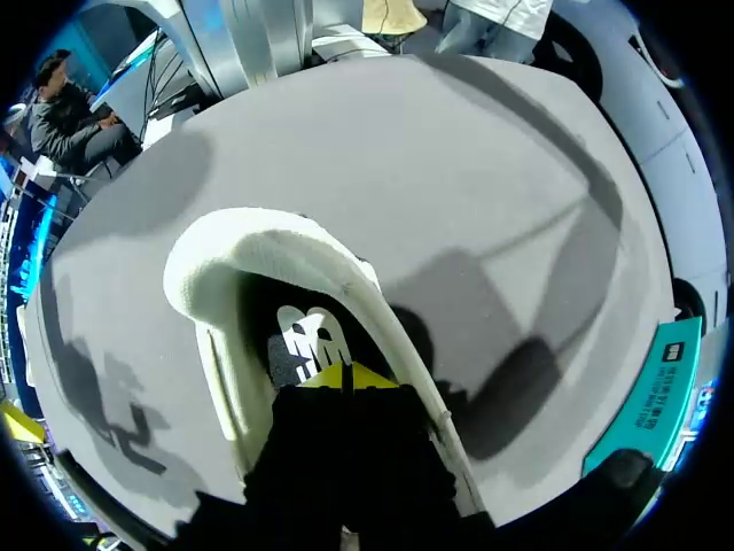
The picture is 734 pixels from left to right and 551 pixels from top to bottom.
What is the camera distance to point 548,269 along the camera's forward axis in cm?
18.0

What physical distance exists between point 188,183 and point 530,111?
44.0cm

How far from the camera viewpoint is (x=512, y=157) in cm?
20.1

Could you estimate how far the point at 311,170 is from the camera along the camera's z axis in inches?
7.25

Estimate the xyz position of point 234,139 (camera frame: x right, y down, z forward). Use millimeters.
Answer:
(-122, -133, 189)

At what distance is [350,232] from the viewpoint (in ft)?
0.576

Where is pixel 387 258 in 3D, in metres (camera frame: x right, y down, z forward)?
(0.020, -0.011, 0.173)

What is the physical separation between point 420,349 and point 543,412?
15.6cm

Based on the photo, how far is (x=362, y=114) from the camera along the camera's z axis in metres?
0.199

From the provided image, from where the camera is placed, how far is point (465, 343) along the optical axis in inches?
6.48

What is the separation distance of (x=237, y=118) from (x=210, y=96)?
0.504 meters

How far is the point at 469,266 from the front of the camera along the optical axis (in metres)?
0.176

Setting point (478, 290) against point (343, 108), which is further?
point (343, 108)

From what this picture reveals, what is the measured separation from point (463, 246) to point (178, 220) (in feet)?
0.811

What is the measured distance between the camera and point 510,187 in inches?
7.59

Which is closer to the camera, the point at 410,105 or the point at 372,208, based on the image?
the point at 372,208

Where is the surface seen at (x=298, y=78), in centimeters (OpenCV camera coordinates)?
(-7.1, -22.9, 20.9)

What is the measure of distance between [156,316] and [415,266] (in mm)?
222

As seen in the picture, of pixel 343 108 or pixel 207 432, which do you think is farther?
pixel 343 108

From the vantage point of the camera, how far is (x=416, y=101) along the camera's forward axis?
0.681 feet

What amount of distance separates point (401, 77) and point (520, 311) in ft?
0.928
